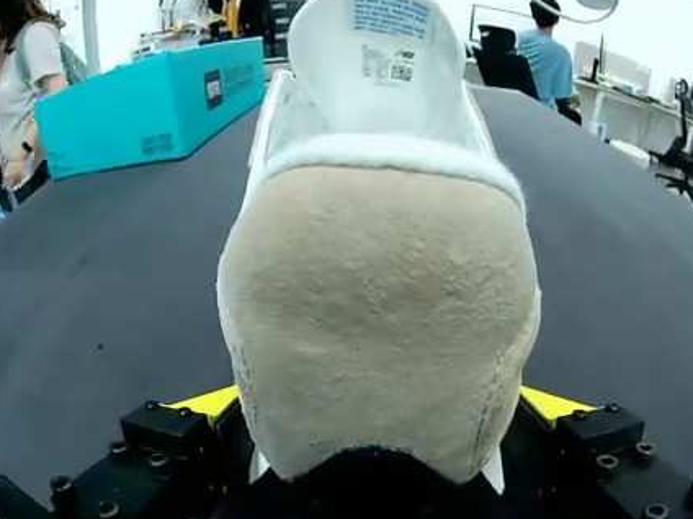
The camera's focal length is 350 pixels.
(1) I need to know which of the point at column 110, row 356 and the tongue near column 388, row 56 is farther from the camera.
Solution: the point at column 110, row 356
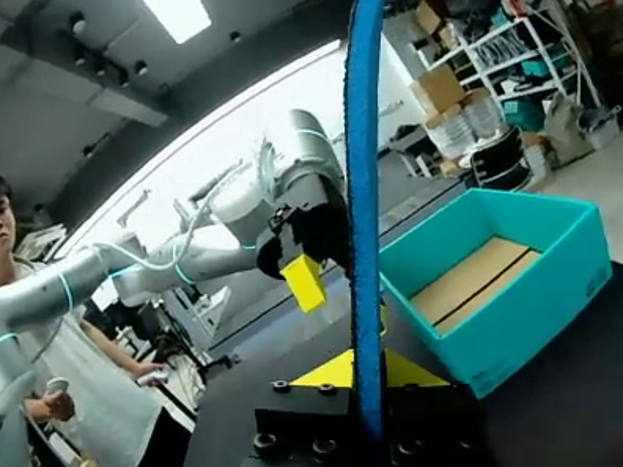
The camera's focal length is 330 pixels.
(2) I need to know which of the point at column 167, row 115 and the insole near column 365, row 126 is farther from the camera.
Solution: the point at column 167, row 115
